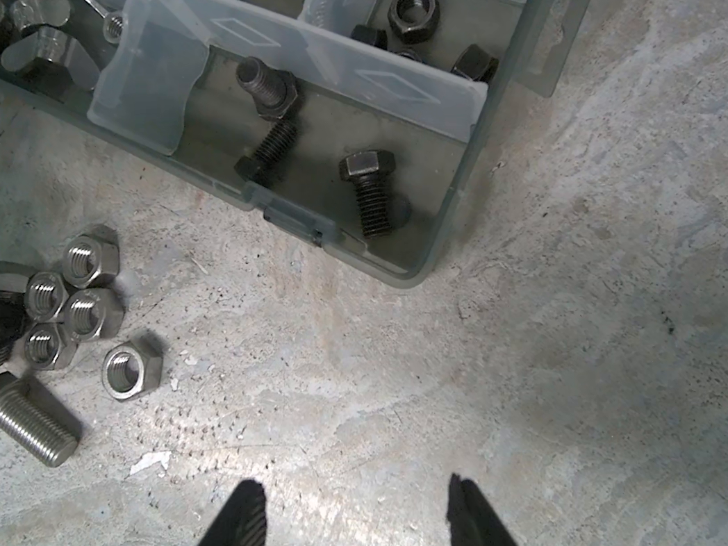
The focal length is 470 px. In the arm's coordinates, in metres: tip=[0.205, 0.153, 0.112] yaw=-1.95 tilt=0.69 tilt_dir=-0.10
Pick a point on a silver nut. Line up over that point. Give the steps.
Silver nut: pixel (94, 312)
Spot straight below the gripper: (404, 414)
Error right in the image ≈ -0.150 m
Error up in the image ≈ 0.042 m
Image right, in the arm's axes = (cos(yaw), sin(yaw)) = (cos(-1.95), sin(-1.95)) = (-0.370, -0.929)
Image up, in the arm's axes = (-sin(yaw), cos(yaw)) = (0.929, -0.370)
Move = error right * image right + error up * image up = -0.150 * (-0.370, -0.929) + 0.042 * (0.929, -0.370) = (0.095, 0.124) m
New position = tip + move = (0.205, 0.153) + (0.095, 0.124) = (0.300, 0.277) m
Distance to move = sqrt(0.095^2 + 0.124^2) = 0.156 m
Lined up to begin with (within 0.02 m)? 0.156 >= 0.02, so no
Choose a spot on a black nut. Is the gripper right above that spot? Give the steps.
Black nut: pixel (474, 63)
Spot straight below the gripper: (404, 414)
Error right in the image ≈ 0.035 m
Error up in the image ≈ 0.131 m
Image right, in the arm's axes = (cos(yaw), sin(yaw)) = (cos(-1.95), sin(-1.95)) = (-0.370, -0.929)
Image up, in the arm's axes = (-sin(yaw), cos(yaw)) = (0.929, -0.370)
Move = error right * image right + error up * image up = 0.035 * (-0.370, -0.929) + 0.131 * (0.929, -0.370) = (0.109, -0.081) m
New position = tip + move = (0.205, 0.153) + (0.109, -0.081) = (0.314, 0.072) m
Distance to move = sqrt(0.109^2 + (-0.081)^2) = 0.136 m
Lined up (within 0.02 m)? 0.136 >= 0.02, so no
